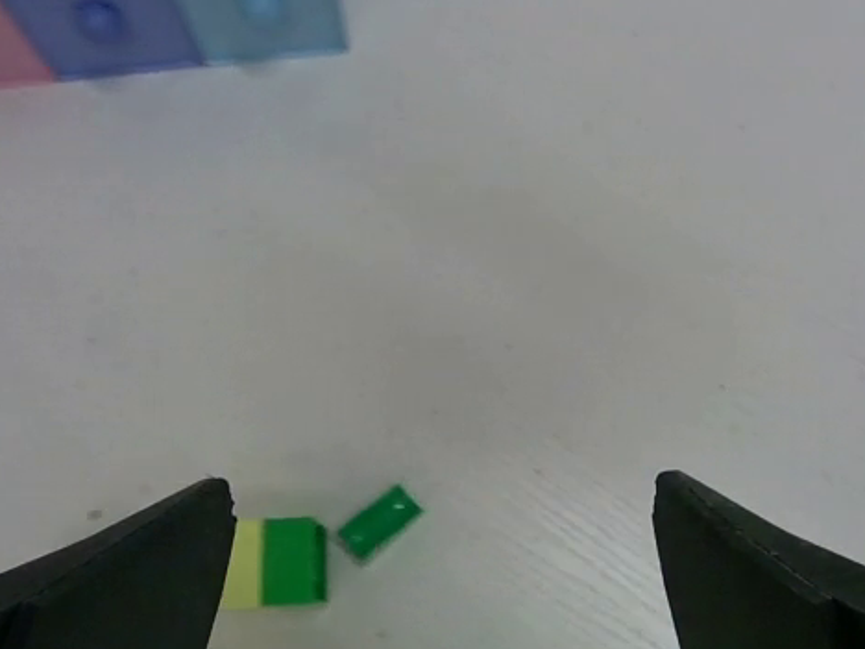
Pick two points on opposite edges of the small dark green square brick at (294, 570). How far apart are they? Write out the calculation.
Physical size ~ 3.0 cm
Opposite edges: (294, 518), (294, 603)
Size in the image = 603 - 518 = 85 px
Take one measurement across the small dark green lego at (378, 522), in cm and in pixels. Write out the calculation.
Physical size ~ 3.2 cm
Opposite edges: (348, 548), (409, 497)
Size in the image = sqrt((409 - 348)**2 + (548 - 497)**2) = 80 px
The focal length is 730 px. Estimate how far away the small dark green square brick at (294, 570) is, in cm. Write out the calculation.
Distance = focal length * physical size / size in the image = 730 * 3.0 / 85 = 25.8 cm
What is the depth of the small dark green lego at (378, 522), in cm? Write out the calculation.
Distance = focal length * physical size / size in the image = 730 * 3.2 / 80 = 29.2 cm
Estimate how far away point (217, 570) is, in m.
0.14
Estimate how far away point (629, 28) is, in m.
0.38
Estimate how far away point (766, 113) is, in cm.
36.7
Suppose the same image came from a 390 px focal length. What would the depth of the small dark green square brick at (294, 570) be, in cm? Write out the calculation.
Distance = focal length * physical size / size in the image = 390 * 3.0 / 85 = 13.8 cm
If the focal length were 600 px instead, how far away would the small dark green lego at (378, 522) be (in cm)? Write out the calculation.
Distance = focal length * physical size / size in the image = 600 * 3.2 / 80 = 24.0 cm
